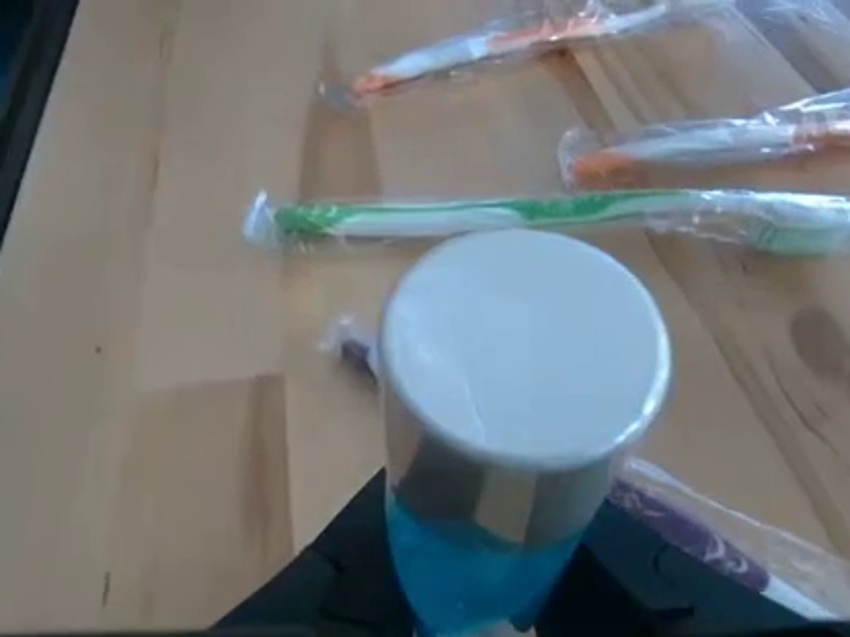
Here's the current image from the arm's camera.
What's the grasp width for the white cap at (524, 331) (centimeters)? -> That'd be about 2.2 cm.
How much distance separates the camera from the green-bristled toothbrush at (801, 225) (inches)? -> Roughly 8.0 in from the viewpoint.
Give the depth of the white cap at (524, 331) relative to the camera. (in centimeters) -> I'd estimate 5.1 cm.
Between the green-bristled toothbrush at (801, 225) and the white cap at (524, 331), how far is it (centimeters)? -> 19.2 cm
